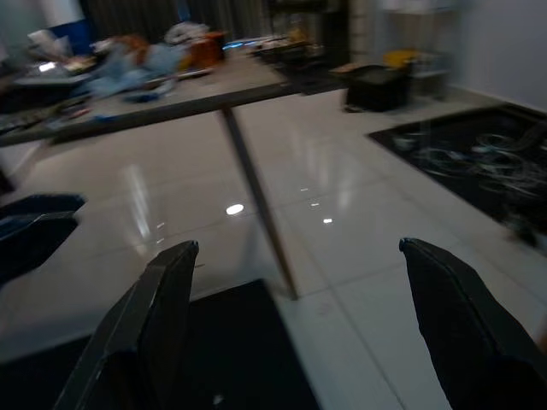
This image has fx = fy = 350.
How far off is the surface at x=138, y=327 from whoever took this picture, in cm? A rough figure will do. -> Estimated at 7 centimeters.
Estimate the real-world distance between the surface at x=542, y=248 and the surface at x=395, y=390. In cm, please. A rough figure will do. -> Straight line: 73 centimeters.
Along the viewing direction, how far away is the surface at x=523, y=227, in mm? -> About 1168 millimeters from the camera.
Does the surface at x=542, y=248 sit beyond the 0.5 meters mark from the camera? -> Yes
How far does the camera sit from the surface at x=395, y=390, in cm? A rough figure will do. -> Close to 85 centimeters.
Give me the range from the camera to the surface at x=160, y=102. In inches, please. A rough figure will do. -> Maybe 31 inches.
